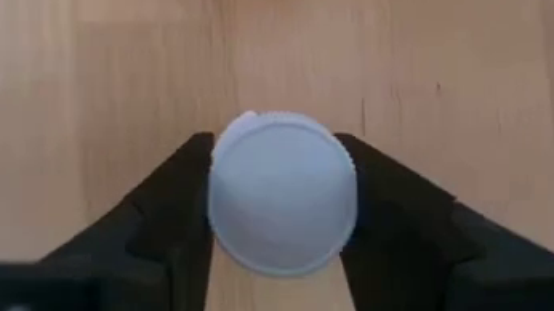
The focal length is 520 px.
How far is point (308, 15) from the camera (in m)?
0.155
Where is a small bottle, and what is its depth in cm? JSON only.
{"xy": [282, 189], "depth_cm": 8.7}
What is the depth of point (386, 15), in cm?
15.5
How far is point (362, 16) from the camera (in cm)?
15.5
